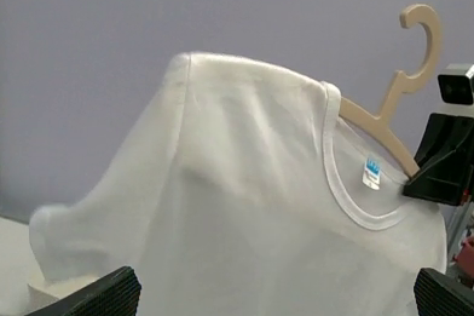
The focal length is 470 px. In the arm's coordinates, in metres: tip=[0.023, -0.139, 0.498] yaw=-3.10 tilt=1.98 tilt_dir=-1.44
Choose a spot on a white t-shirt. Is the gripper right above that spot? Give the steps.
White t-shirt: pixel (276, 231)
Spot straight below the gripper: below the picture
Offset right in the picture ≈ 0.018 m
Offset up in the picture ≈ 0.230 m
Picture right, in the arm's axes = (cos(yaw), sin(yaw)) = (cos(-3.10), sin(-3.10)) = (-0.999, -0.042)
Picture up, in the arm's axes = (-sin(yaw), cos(yaw)) = (0.042, -0.999)
Move = offset right × picture right + offset up × picture up = 0.018 × (-0.999, -0.042) + 0.230 × (0.042, -0.999) = (-0.008, -0.231) m
Target = tip + move = (0.023, -0.139) + (-0.008, -0.231) = (0.015, -0.370) m
Distance to move = √((-0.008)² + (-0.231)²) = 0.231 m
Lined up (within 0.02 m)? 0.231 ≥ 0.02, so no
